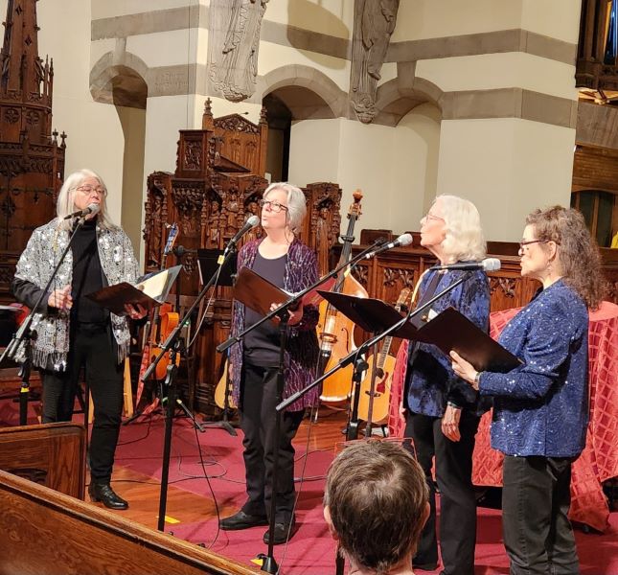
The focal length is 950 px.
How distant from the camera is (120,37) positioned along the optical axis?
10430 millimetres

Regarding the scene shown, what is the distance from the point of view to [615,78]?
36.7 ft

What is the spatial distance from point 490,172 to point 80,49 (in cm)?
477

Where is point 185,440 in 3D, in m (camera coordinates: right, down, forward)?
(-0.86, 1.06, 6.62)

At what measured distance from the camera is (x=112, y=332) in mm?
4660

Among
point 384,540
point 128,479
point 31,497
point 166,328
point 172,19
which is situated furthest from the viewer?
point 172,19

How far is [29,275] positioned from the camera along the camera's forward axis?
4.64 m

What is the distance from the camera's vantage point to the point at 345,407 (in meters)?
8.09

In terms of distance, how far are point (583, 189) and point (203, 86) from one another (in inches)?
252

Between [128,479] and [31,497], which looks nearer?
[31,497]

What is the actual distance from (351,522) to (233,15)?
854cm

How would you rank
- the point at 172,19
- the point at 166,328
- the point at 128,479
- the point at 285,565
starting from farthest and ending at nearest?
the point at 172,19
the point at 166,328
the point at 128,479
the point at 285,565

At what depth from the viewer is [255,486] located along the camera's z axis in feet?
15.3

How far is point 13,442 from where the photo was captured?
3203 millimetres

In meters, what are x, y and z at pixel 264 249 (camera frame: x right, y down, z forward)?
(-0.21, -0.18, 4.52)

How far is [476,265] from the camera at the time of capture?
319 centimetres

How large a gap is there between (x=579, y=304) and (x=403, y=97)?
869cm

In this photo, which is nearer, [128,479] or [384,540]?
[384,540]

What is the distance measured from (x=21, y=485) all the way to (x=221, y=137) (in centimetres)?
644

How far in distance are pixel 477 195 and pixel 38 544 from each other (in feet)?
29.3

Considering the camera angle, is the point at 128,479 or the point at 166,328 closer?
the point at 128,479

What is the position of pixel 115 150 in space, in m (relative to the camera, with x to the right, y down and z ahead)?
(-2.21, -1.56, 10.90)

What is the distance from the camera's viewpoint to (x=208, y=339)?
778 cm
